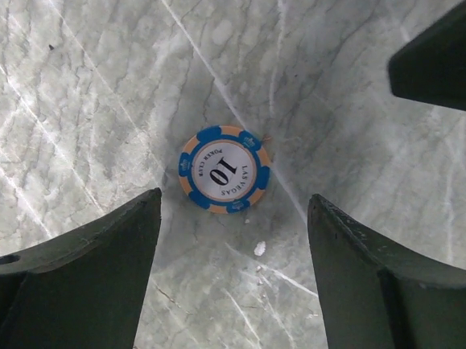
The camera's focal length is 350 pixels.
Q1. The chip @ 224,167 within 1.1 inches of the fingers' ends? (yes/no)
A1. Yes

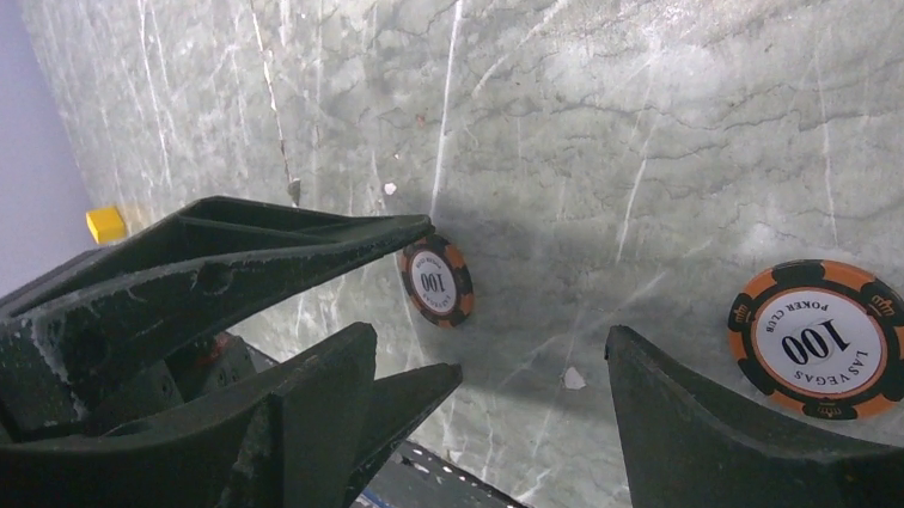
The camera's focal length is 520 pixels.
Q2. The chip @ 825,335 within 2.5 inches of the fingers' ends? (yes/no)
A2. No

